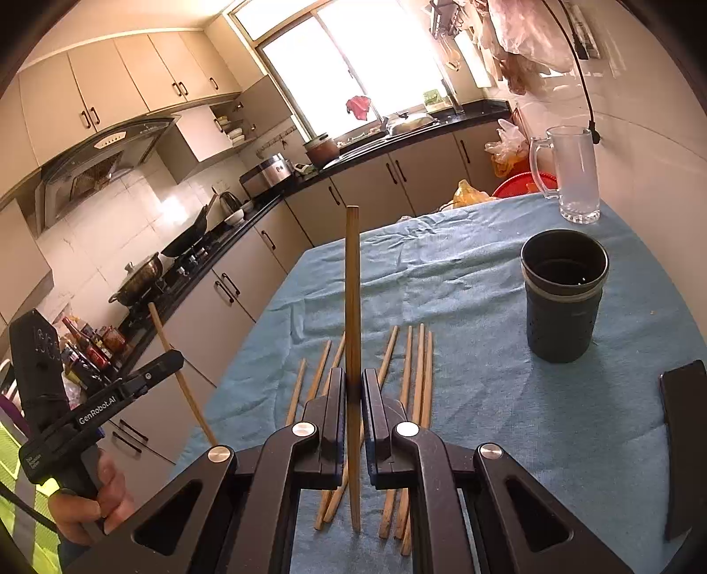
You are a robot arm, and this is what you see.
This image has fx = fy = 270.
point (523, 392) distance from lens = 0.199 m
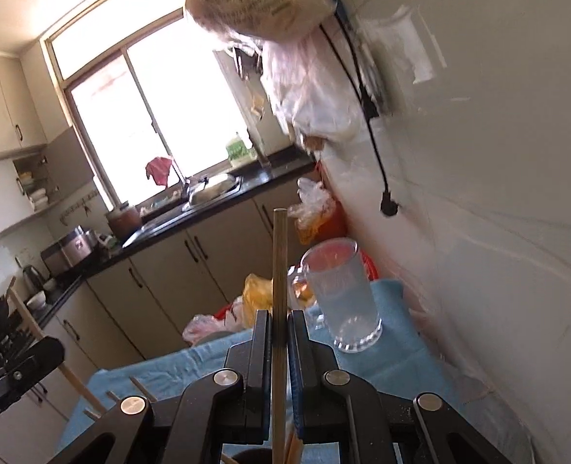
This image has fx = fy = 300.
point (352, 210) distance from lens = 1.027 m
